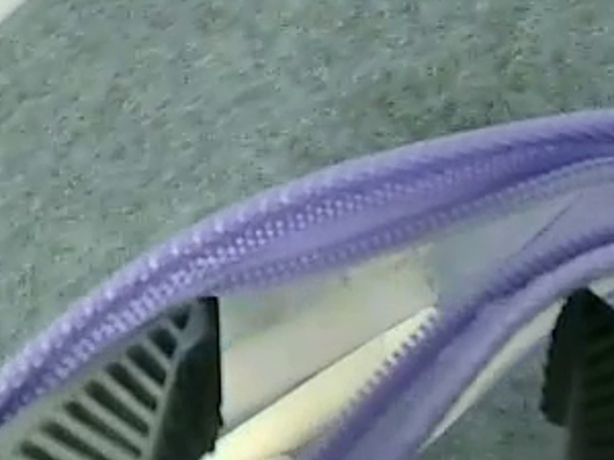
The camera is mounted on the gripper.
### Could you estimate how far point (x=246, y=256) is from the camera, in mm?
118 mm

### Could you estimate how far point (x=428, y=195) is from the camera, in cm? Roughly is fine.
13 cm

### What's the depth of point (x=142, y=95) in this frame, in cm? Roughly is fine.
40 cm

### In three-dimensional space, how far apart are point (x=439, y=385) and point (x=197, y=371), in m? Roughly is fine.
0.03 m

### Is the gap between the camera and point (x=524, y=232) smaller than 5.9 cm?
No

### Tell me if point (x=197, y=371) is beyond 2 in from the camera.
Yes

